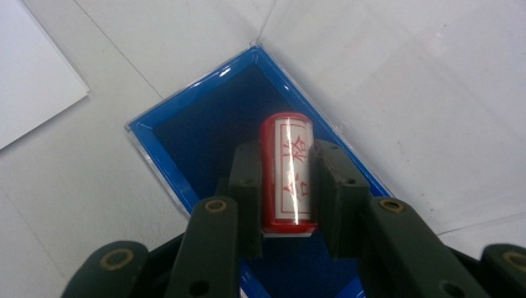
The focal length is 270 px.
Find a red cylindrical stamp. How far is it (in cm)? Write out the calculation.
Position in the image: (285, 129)
Edges: (286, 113), (289, 233)
Span in pixels = sqrt((289 - 286)**2 + (233 - 113)**2) = 120 px
True span ~ 4.1 cm
Depth = focal length * true span / span in pixels = 270 * 4.1 / 120 = 9.2 cm
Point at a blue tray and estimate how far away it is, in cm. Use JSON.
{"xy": [189, 133], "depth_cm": 13.5}
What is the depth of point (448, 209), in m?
0.151
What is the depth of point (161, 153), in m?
0.132
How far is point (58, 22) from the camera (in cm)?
16.6
